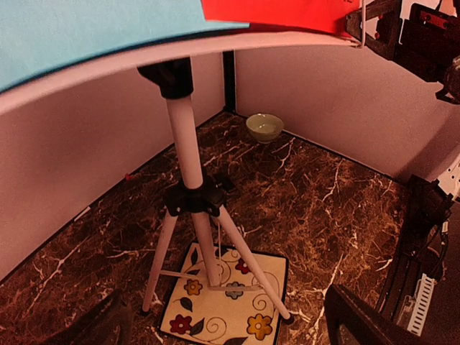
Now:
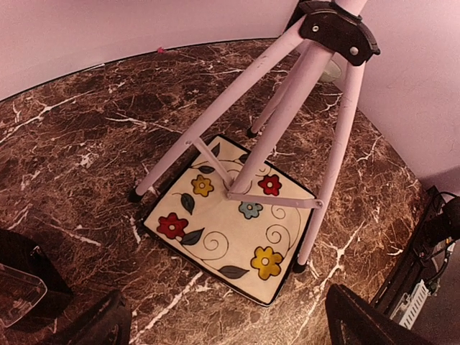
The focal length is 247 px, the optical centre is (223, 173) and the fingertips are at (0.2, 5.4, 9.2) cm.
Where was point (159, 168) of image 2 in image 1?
[151, 283]
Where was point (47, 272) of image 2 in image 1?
out of view
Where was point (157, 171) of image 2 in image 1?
[150, 287]
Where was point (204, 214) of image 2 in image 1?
[201, 308]
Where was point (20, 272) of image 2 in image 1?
out of view
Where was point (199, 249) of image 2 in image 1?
[205, 334]
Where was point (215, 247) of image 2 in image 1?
[216, 329]
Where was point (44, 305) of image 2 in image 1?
out of view
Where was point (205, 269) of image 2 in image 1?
out of view
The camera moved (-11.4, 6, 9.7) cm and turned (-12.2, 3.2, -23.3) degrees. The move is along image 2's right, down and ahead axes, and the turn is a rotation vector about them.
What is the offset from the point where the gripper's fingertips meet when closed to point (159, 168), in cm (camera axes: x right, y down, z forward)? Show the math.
Same point in image 1: (151, 283)
Lens distortion: too large to triangulate
Depth ≈ 27.6 cm
Right of the camera ≈ -7.3 cm
Down from the camera ≈ -0.6 cm
From the fingertips = (right, down, depth) − fingertips = (-7.3, -0.6, 27.6) − (0.2, 5.4, 9.2) = (-7.5, -6.0, 18.4) cm
Between the fingers? no
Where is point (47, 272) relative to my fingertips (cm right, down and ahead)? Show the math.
Same point in image 1: out of view, so can't triangulate
Depth ≈ 22.8 cm
Right of the camera ≈ -21.2 cm
Down from the camera ≈ 11.8 cm
From the fingertips = (right, down, depth) − fingertips = (-21.2, 11.8, 22.8) − (0.2, 5.4, 9.2) = (-21.4, 6.4, 13.6) cm
Between the fingers? no
